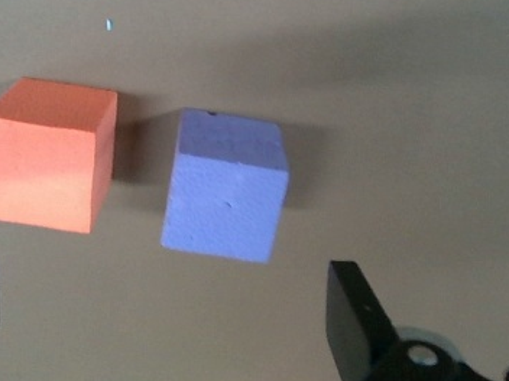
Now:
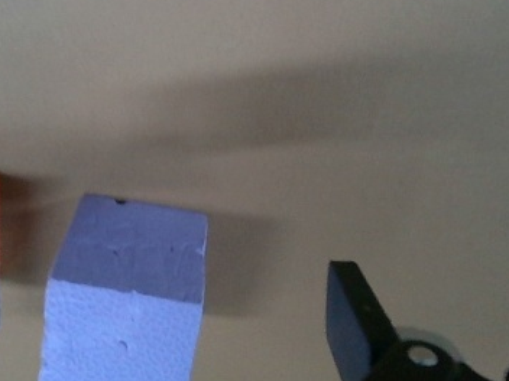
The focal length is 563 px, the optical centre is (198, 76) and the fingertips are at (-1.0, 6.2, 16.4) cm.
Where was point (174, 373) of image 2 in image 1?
[264, 226]
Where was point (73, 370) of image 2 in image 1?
[189, 225]
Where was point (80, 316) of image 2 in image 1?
[198, 182]
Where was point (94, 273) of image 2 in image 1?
[207, 152]
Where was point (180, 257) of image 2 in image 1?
[265, 146]
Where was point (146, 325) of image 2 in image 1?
[247, 189]
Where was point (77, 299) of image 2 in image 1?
[198, 169]
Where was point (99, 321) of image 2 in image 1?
[212, 186]
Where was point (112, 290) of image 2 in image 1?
[223, 162]
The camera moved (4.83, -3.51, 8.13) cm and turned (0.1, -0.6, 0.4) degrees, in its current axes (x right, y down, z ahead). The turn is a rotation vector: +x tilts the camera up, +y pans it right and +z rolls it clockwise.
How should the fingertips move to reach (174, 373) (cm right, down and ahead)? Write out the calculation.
In image 1: (264, 226)
Lens distortion: small
Corrected for the turn = (264, 226) rotated by (-0.1, 0.6, -0.4) degrees = (271, 227)
Parallax in y = 227 - 373 = -146 px
Pixels from centre = 227 - 76 = 151 px
Depth = (focal length * move down - pixels from centre * move ahead) / parallax = (563 * (-3.51) - 151 * 8.13) / (-146) = (-1976.13 - 1227.63) / (-146) = -3203.76 / (-146) = 21.9 cm
Right of the camera = (x - centre x) * depth / focal length = (174 - 198) * 21.9 / 563 = -0.9 cm
Down from the camera = (y - centre y) * depth / focal length = (373 - 76) * 21.9 / 563 = 11.6 cm
Offset = (right, down, depth) - fingertips = (-0.9, 11.6, 21.9) - (-1.0, 6.2, 16.4) = (0.1, 5.4, 5.5) cm
Between the fingers? no
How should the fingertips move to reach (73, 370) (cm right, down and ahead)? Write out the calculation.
In image 1: (189, 225)
Lens distortion: small
Corrected for the turn = (189, 225) rotated by (-0.1, 0.6, -0.4) degrees = (196, 226)
Parallax in y = 226 - 370 = -144 px
Pixels from centre = 226 - 76 = 150 px
Depth = (focal length * move down - pixels from centre * move ahead) / parallax = (563 * (-3.51) - 150 * 8.13) / (-144) = (-1976.13 - 1219.5) / (-144) = -3195.63 / (-144) = 22.2 cm
Right of the camera = (x - centre x) * depth / focal length = (73 - 198) * 22.2 / 563 = -4.9 cm
Down from the camera = (y - centre y) * depth / focal length = (370 - 76) * 22.2 / 563 = 11.6 cm
Offset = (right, down, depth) - fingertips = (-4.9, 11.6, 22.2) - (-1.0, 6.2, 16.4) = (-3.9, 5.4, 5.8) cm
Between the fingers? no
